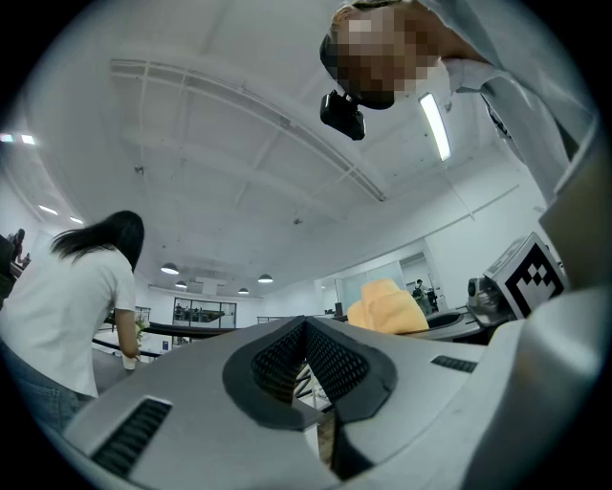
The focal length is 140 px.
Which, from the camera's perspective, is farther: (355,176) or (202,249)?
(202,249)

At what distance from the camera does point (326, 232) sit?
13.278 feet

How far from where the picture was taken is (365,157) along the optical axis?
7.118ft

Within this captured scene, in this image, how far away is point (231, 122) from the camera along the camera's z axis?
5.028 feet

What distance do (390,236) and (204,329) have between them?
10.790 feet

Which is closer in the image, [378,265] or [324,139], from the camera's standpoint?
[324,139]

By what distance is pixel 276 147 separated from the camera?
2.013 meters

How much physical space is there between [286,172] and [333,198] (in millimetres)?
1212

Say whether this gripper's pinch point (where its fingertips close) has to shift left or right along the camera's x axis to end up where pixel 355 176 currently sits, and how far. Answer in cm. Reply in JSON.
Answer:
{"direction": "right", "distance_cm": 86.6}

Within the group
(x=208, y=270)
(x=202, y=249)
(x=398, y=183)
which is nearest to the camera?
(x=398, y=183)

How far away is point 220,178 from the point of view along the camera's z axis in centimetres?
233.5

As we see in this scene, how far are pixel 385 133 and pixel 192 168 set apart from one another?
3287 millimetres

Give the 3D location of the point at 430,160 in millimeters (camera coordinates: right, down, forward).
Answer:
(2427, -1665, 2080)

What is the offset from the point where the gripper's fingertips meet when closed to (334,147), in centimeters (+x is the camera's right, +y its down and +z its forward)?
(38.7, -147.4, 175.5)

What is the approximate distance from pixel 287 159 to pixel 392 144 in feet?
5.864

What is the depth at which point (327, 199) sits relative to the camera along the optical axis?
316.6cm

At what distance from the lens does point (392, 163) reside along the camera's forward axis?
2253 mm

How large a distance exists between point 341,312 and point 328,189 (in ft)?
9.638

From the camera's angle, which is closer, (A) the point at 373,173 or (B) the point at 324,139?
(B) the point at 324,139

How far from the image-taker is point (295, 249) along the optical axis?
483.3 cm

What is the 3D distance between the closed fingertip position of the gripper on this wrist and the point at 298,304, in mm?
5275

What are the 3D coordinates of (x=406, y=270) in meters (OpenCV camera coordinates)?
(3.485, 0.891, 4.441)

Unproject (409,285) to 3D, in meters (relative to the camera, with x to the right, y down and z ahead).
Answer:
(3.532, 1.406, 4.281)

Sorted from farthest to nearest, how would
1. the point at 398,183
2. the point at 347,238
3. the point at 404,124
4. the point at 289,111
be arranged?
1. the point at 347,238
2. the point at 398,183
3. the point at 404,124
4. the point at 289,111

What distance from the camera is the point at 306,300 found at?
15.556 ft

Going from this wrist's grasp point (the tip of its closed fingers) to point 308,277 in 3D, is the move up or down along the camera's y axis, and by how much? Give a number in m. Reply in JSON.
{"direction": "down", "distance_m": 0.907}

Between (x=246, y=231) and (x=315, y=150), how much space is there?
2.816 metres
